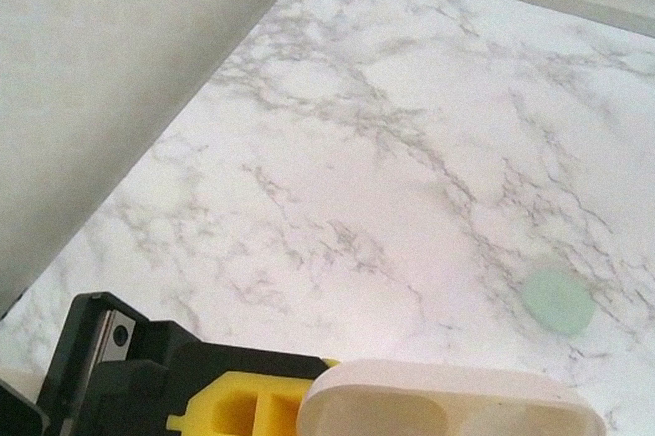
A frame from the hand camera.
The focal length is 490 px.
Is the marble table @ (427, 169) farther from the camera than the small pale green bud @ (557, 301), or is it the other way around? The marble table.
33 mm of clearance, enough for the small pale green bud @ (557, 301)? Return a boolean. False
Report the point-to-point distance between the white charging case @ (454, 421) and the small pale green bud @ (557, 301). 367 mm.
